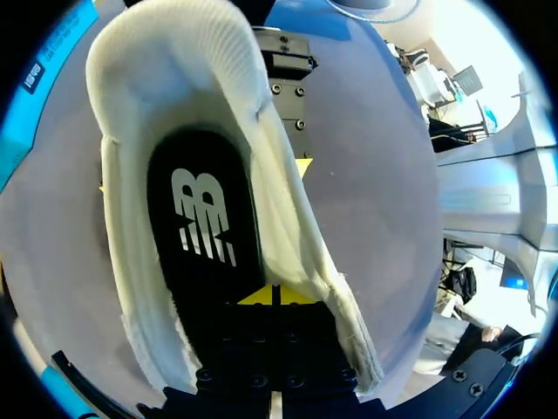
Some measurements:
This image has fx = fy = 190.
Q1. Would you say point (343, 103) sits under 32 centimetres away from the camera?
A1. Yes

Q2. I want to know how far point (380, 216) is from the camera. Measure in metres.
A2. 0.180

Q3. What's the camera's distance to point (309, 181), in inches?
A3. 6.1

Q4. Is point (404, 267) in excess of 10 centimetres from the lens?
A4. Yes

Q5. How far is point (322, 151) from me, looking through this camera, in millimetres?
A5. 158

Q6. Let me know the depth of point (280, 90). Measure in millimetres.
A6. 82

